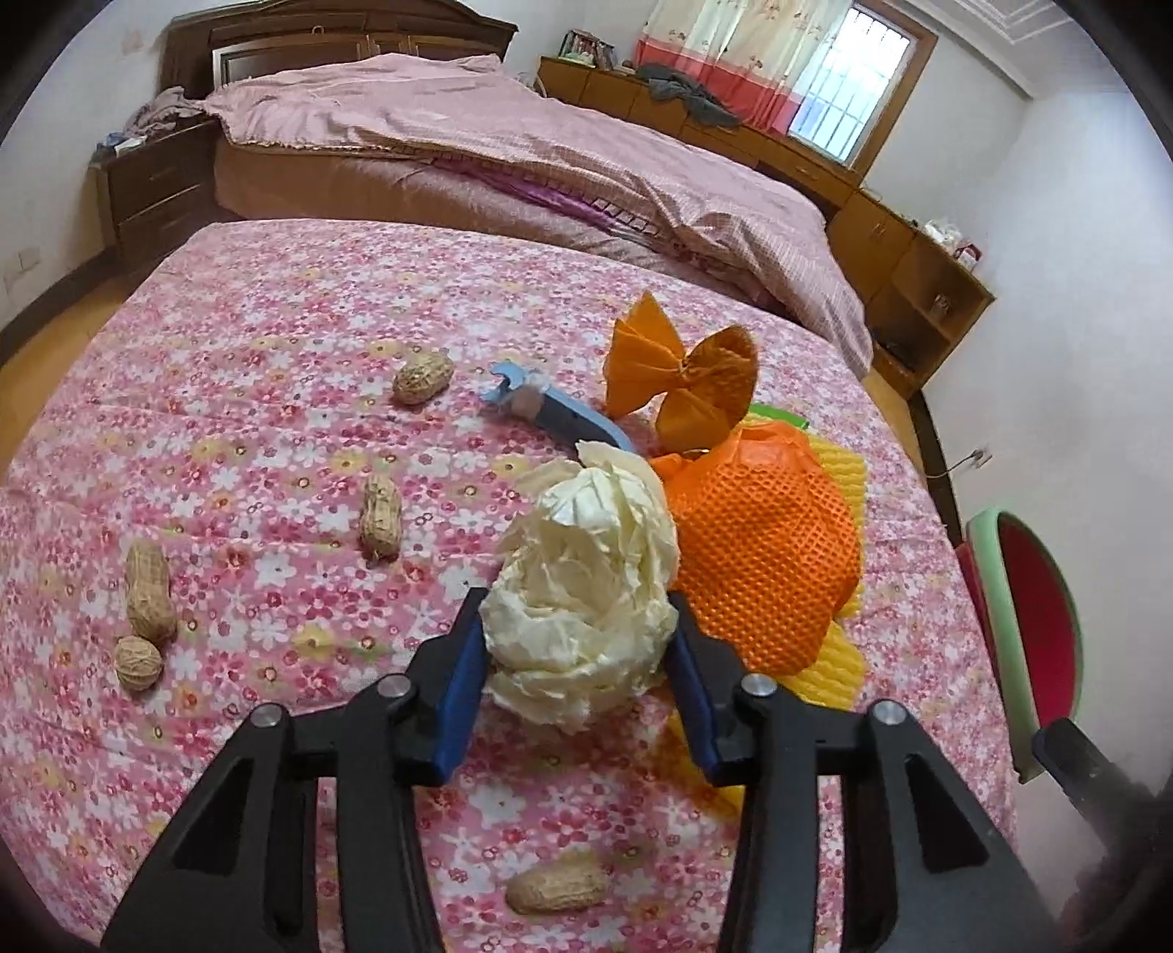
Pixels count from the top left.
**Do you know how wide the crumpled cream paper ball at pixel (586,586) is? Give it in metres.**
Probably around 0.043 m.

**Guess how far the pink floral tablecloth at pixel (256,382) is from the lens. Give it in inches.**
The camera is 6.0 in from the pink floral tablecloth at pixel (256,382).

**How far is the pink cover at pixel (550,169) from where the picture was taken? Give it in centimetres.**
Close to 64.8 cm.

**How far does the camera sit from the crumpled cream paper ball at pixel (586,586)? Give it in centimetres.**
It's 9.9 cm away.

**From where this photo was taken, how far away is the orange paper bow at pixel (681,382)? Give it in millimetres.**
It's about 181 mm away.

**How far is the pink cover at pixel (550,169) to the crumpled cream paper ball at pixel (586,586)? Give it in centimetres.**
Around 79.6 cm, point to point.

